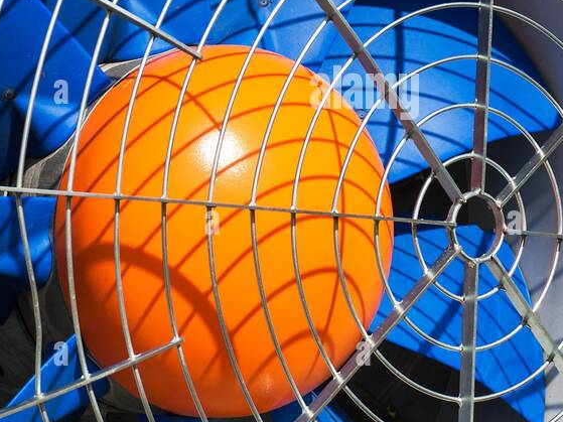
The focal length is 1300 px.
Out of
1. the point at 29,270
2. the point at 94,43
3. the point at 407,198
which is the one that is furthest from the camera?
the point at 407,198

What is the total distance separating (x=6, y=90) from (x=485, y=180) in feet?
3.24

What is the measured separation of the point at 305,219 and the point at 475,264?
28 centimetres

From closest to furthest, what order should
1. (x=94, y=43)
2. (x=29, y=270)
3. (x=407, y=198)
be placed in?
(x=29, y=270)
(x=94, y=43)
(x=407, y=198)

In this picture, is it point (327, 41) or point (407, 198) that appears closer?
point (327, 41)

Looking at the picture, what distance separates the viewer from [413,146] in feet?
7.44

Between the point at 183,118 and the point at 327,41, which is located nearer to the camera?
the point at 183,118

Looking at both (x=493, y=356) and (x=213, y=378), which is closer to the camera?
(x=213, y=378)

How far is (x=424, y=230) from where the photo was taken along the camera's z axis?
2.39 m

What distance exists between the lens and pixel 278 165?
175 centimetres

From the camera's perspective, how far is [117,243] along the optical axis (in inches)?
65.5

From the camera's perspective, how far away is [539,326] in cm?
198

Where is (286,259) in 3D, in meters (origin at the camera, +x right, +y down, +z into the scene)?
(0.01, 0.06, 1.75)

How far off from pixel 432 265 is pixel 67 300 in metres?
0.61

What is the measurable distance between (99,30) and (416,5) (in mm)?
648

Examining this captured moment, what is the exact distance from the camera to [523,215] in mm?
2015

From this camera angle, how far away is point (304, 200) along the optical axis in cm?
178

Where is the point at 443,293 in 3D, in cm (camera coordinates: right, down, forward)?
(26, 13, 212)

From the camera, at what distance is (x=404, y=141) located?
201 centimetres

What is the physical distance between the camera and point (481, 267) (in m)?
2.38

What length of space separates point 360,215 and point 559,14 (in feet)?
2.33

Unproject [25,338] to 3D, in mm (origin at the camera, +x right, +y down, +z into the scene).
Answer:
(-388, 194, 2028)

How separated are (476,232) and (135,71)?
73 centimetres
